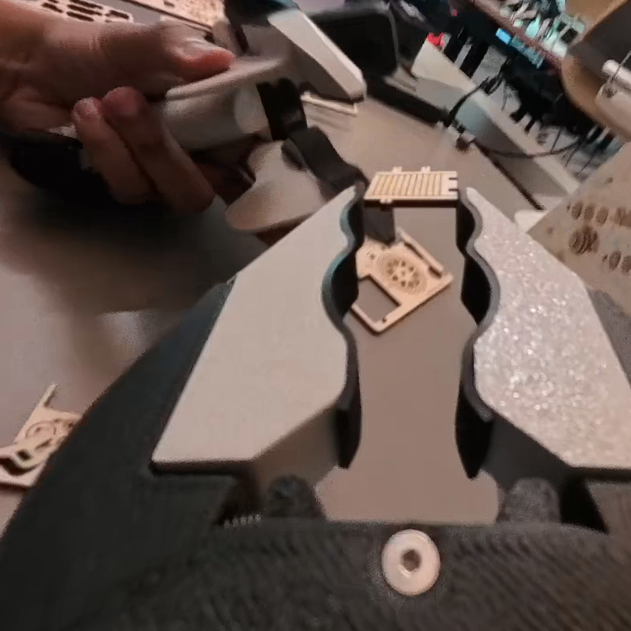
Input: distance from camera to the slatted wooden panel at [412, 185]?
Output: 0.137 m.
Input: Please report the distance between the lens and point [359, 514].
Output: 0.196 m.
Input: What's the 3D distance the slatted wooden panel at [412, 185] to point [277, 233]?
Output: 0.081 m.
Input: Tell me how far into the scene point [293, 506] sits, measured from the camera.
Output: 0.064 m.
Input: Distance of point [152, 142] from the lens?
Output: 0.208 m.
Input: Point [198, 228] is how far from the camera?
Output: 0.263 m.
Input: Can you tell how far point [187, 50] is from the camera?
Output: 0.193 m.
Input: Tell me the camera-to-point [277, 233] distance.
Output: 0.205 m.
